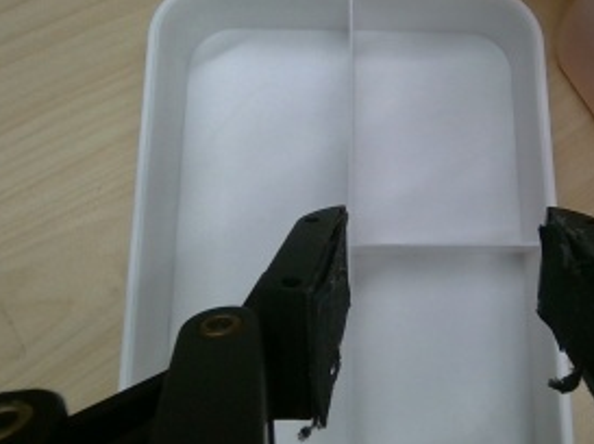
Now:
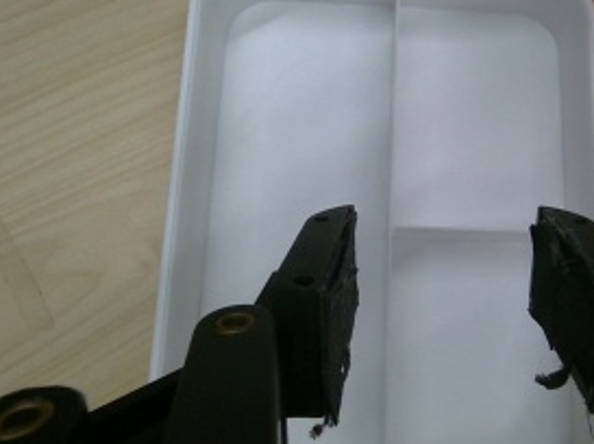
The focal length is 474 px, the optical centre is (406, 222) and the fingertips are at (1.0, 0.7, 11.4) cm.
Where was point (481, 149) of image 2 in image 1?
[439, 166]
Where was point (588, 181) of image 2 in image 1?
[540, 193]
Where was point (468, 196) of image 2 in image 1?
[429, 213]
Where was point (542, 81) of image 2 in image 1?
[496, 97]
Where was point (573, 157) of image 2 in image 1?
[526, 171]
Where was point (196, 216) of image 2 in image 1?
[162, 241]
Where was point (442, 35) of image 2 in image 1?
[398, 57]
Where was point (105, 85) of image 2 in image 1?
[69, 117]
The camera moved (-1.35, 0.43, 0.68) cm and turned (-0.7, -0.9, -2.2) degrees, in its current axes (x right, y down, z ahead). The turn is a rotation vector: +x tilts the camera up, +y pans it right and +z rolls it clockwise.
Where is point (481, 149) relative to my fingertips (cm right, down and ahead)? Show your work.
Same point in image 1: (439, 166)
Lens distortion: small
Corrected for the turn = (439, 166) rotated by (0.7, 0.9, 2.2) degrees = (449, 162)
Parallax in x = 449 - 481 = -32 px
Pixels from centre = 449 - 406 = 43 px
Depth = (focal length · move right - pixels from centre · move ahead) / parallax = (474 · (-1.35) - 43 · 0.68) / (-32) = (-639.9 - 29.24) / (-32) = -669.14 / (-32) = 20.9 cm
Right of the camera = (x - centre x) · depth / focal length = (481 - 406) · 20.9 / 474 = 3.3 cm
Down from the camera = (y - centre y) · depth / focal length = (149 - 222) · 20.9 / 474 = -3.2 cm
Offset = (right, down, depth) - fingertips = (3.3, -3.2, 20.9) - (1.0, 0.7, 11.4) = (2.3, -3.9, 9.5) cm
Between the fingers? no
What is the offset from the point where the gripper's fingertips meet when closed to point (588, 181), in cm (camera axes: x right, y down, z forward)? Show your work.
Same point in image 1: (540, 193)
Lens distortion: small
Corrected for the turn = (540, 193) rotated by (0.7, 0.9, 2.2) degrees = (549, 192)
Parallax in x = 549 - 588 = -39 px
Pixels from centre = 549 - 406 = 143 px
Depth = (focal length · move right - pixels from centre · move ahead) / parallax = (474 · (-1.35) - 143 · 0.68) / (-39) = (-639.9 - 97.24) / (-39) = -737.14 / (-39) = 18.9 cm
Right of the camera = (x - centre x) · depth / focal length = (588 - 406) · 18.9 / 474 = 7.3 cm
Down from the camera = (y - centre y) · depth / focal length = (181 - 222) · 18.9 / 474 = -1.6 cm
Offset = (right, down, depth) - fingertips = (7.3, -1.6, 18.9) - (1.0, 0.7, 11.4) = (6.3, -2.3, 7.5) cm
Between the fingers? no
